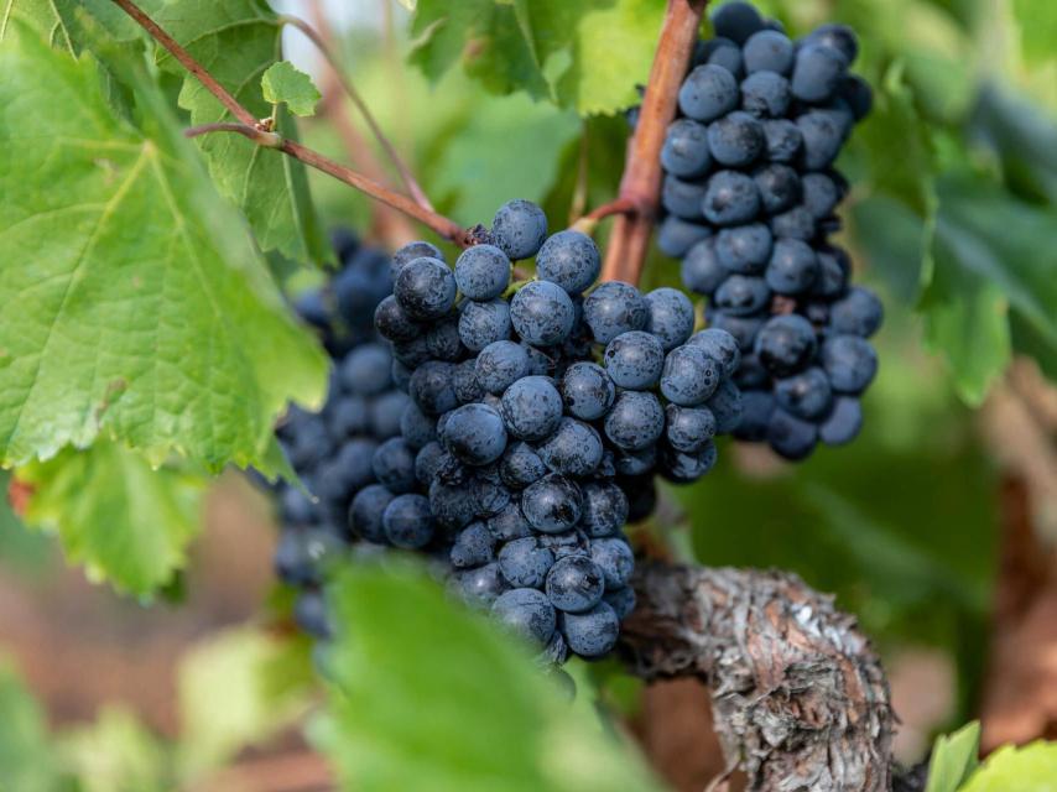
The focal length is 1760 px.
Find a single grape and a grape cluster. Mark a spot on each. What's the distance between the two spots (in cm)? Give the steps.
Single grape: pixel (474, 434), depth ≈ 35.7 cm
Grape cluster: pixel (539, 423), depth ≈ 35.7 cm
Offset in the image plane ≈ 1.3 cm
Depth offset = 35.7 − 35.7 = 0.0 cm
Total distance = √(offset in the image plane² + depth offset²) = √(1.3² + 0.0²) = 1.3 cm
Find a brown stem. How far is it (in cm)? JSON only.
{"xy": [363, 109], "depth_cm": 45.0}
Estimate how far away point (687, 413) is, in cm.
37.1
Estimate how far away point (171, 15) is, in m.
0.399
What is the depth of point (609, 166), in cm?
51.7
